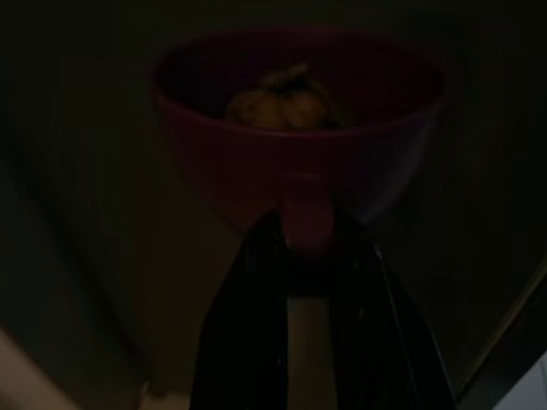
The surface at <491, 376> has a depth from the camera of fifty-nine centimetres.
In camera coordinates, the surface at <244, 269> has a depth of nine centimetres.
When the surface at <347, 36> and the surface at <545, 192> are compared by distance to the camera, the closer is the surface at <347, 36>.
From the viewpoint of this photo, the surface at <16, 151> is forty-one centimetres away.
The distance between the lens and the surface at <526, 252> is forty centimetres.
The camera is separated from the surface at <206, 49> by fifteen centimetres.
